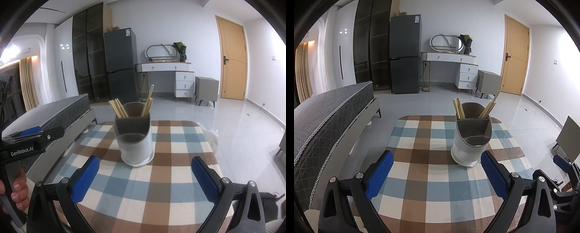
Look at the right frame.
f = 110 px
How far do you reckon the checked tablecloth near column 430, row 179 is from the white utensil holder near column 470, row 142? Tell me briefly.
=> It's about 16.3 centimetres.
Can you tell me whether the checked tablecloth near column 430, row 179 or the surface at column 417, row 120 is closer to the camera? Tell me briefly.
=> The checked tablecloth near column 430, row 179 is nearer the lens.
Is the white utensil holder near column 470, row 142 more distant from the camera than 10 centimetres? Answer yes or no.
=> yes
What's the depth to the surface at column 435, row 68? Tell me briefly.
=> Its depth is about 213.1 centimetres.
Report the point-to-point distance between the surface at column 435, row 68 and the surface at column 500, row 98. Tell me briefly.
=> I get 150.4 centimetres.
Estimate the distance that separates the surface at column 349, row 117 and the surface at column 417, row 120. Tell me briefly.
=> My estimate is 56.0 centimetres.
